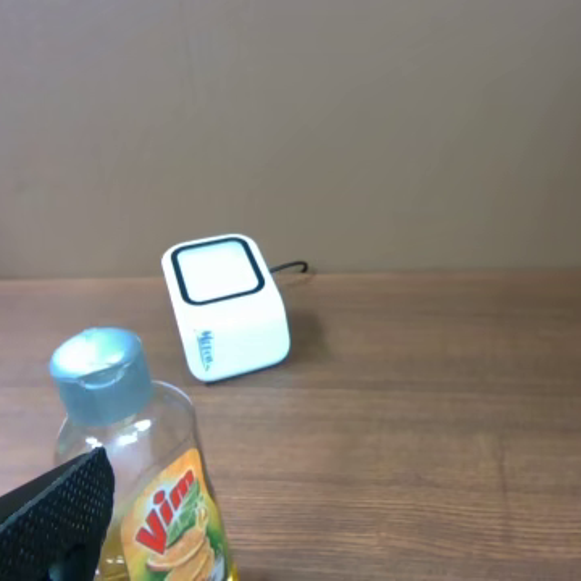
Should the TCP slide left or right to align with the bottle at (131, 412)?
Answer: left
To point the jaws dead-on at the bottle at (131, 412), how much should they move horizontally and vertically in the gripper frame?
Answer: 85 millimetres to the left and 49 millimetres down
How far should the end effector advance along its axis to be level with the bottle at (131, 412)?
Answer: 82 millimetres
